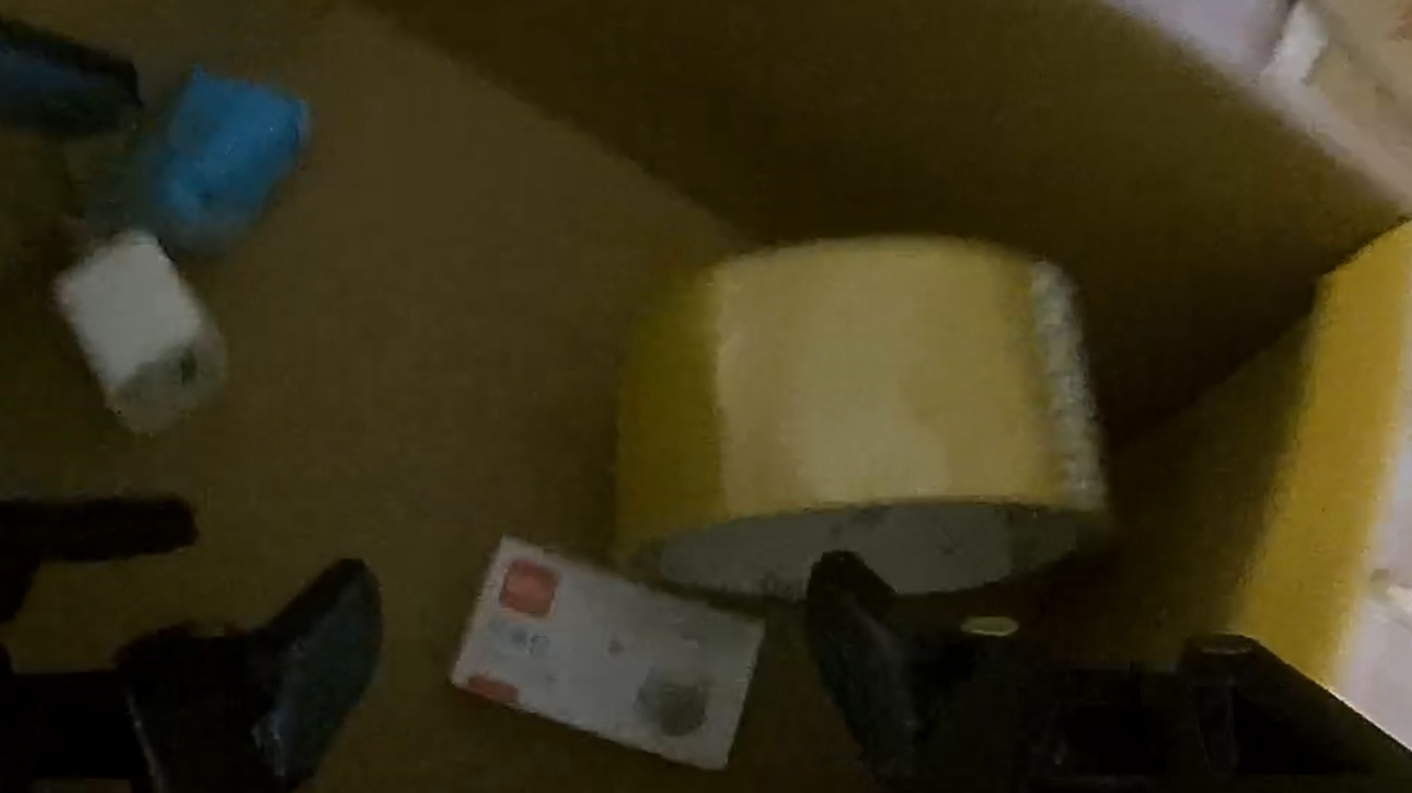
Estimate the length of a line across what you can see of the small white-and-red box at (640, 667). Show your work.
True size ≈ 5.3 cm
Endpoints: (474, 610), (744, 703)
Apparent size = √((744 - 474)² + (703 - 610)²) = 286 px
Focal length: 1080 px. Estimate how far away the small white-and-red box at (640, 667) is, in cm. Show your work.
Distance = focal length · true size / apparent size = 1080 · 5.3 / 286 = 20.0 cm
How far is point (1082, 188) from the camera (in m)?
0.178
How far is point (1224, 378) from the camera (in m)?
0.181
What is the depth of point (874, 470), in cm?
15.0
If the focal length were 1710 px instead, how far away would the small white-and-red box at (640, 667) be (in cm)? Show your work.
Distance = focal length · true size / apparent size = 1710 · 5.3 / 286 = 31.7 cm
